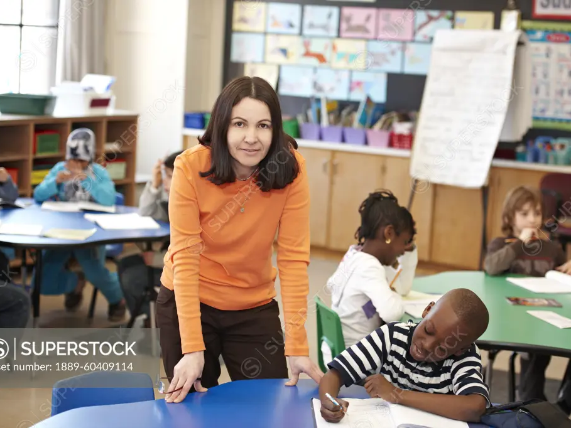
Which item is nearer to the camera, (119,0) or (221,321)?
(221,321)

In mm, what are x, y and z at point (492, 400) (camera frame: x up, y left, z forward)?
(-859, -950, 3619)

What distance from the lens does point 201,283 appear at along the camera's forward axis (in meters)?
2.01

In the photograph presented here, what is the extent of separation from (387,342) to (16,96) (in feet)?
13.3

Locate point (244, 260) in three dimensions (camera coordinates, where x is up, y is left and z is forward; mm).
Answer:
(-116, 102, 1983)

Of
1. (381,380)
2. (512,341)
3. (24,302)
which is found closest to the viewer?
(381,380)

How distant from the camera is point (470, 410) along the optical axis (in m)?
1.73

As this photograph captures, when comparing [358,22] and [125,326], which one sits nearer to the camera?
[125,326]

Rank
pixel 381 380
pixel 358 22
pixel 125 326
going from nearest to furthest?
pixel 381 380, pixel 125 326, pixel 358 22

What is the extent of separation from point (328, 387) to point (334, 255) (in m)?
4.80

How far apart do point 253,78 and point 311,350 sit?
253 centimetres

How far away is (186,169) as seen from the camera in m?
1.87

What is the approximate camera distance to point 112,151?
19.7 ft

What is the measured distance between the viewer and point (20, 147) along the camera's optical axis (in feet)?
17.5

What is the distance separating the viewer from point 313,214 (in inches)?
258

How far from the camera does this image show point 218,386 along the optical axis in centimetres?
185

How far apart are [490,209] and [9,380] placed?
3751 millimetres

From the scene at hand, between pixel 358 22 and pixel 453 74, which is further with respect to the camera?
pixel 358 22

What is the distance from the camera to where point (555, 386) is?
395cm

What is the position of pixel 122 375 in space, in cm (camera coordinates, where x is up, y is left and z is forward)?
(-39, 39, 190)

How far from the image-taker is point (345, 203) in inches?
253

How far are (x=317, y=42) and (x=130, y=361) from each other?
4.21 metres

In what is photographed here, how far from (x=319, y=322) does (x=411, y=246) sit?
0.52 meters
